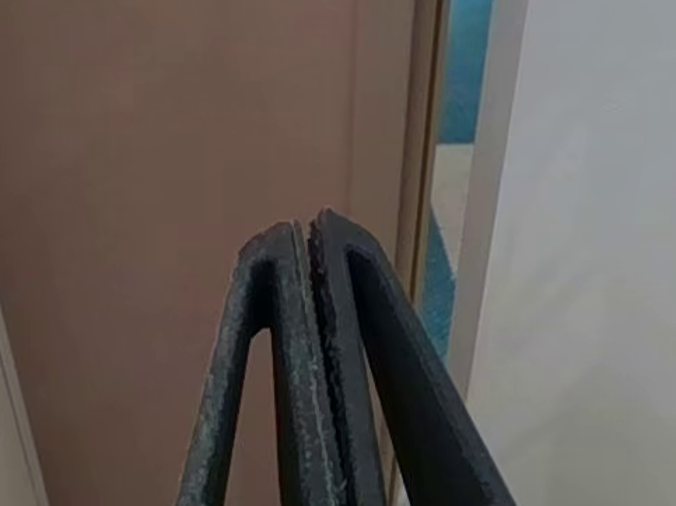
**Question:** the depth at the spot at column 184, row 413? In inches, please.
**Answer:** 30.6 in from the camera.

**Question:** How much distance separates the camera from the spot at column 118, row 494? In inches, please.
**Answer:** That's 32.4 in.

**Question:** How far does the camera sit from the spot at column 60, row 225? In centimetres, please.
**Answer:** Roughly 65.0 cm.

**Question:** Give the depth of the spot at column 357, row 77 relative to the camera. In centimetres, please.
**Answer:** The spot at column 357, row 77 sits about 62.5 cm away.

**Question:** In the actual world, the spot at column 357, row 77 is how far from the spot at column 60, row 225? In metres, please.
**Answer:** About 0.236 m, straight-line.

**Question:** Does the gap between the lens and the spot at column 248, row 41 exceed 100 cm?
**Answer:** No

